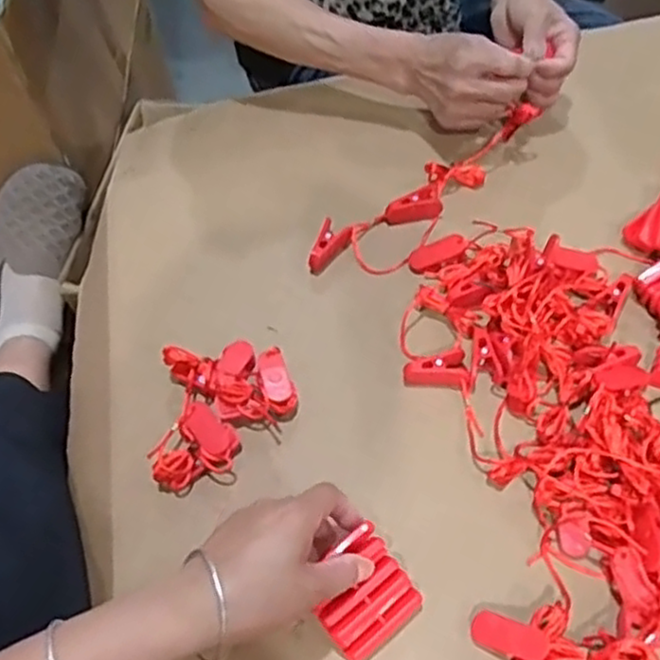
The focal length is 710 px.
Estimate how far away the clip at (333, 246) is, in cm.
60.2
